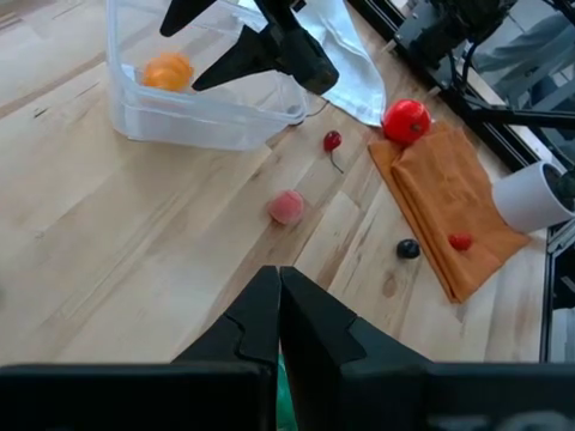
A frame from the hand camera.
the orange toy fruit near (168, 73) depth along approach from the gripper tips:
275 millimeters
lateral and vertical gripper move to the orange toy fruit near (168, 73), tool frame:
left: 84 millimeters, up: 60 millimeters
